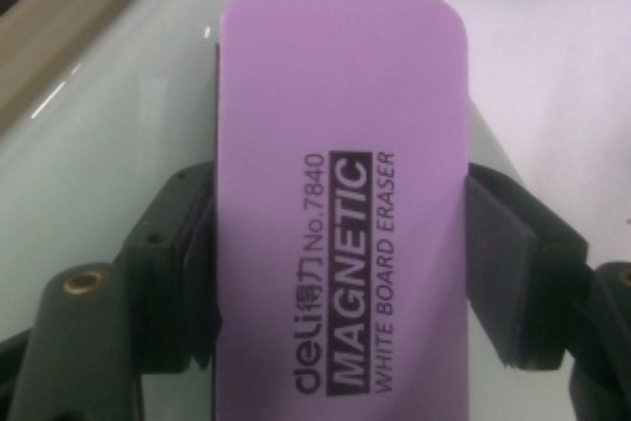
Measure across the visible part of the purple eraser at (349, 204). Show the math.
True span ~ 4.4 cm
Endpoints: (217, 204), (462, 204)
Span in the image = 462 - 217 = 245 px
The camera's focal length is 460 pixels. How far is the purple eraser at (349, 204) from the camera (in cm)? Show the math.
Depth = focal length * true span / span in the image = 460 * 4.4 / 245 = 8.3 cm
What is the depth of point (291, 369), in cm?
7.7
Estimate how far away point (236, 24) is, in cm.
8.0
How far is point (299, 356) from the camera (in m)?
0.078
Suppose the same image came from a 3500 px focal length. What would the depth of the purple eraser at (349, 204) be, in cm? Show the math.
Depth = focal length * true span / span in the image = 3500 * 4.4 / 245 = 62.9 cm
